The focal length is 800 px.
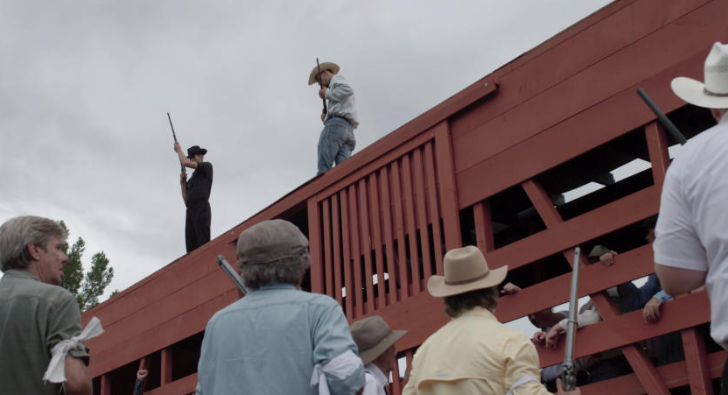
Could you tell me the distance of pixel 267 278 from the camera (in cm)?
244

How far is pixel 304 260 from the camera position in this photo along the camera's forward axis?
98.5 inches

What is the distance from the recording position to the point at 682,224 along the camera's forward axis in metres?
1.90

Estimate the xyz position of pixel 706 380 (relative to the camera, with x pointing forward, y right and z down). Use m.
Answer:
(3.49, 1.49, 0.79)

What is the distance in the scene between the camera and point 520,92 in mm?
4803

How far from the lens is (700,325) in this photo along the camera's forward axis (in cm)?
357

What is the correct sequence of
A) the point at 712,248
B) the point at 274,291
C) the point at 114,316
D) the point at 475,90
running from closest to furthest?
the point at 712,248 → the point at 274,291 → the point at 475,90 → the point at 114,316

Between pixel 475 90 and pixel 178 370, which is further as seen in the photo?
pixel 178 370

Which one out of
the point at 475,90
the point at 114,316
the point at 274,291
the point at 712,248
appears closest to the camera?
the point at 712,248

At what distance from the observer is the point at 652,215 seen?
12.7 ft

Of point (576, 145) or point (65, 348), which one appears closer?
point (65, 348)

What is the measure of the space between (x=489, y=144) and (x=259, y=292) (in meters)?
2.76

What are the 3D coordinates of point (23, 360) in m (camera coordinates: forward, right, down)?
(2.56, -1.11, 0.53)

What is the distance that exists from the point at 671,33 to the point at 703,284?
2.48 meters

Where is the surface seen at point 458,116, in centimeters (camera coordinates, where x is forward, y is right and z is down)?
(519, 61, -52)

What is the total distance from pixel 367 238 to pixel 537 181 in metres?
1.46

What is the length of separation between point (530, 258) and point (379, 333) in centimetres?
128

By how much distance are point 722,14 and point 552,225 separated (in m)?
1.33

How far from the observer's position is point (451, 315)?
122 inches

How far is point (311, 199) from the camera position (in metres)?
6.38

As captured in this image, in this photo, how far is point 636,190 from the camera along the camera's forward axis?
5922 mm

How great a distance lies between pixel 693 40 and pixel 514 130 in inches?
45.1

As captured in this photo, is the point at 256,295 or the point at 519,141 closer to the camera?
the point at 256,295
